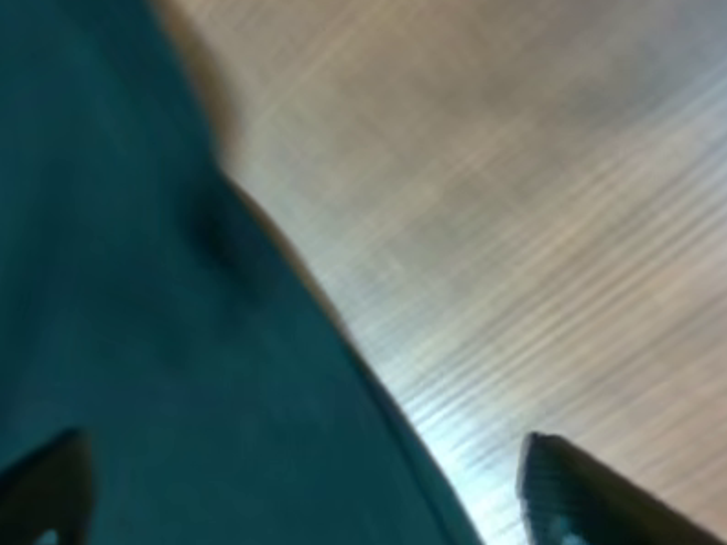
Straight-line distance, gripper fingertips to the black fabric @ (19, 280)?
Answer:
Approximately 16.6 cm.
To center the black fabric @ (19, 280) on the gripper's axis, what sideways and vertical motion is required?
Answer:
11.1 cm to the left, 3.2 cm down.
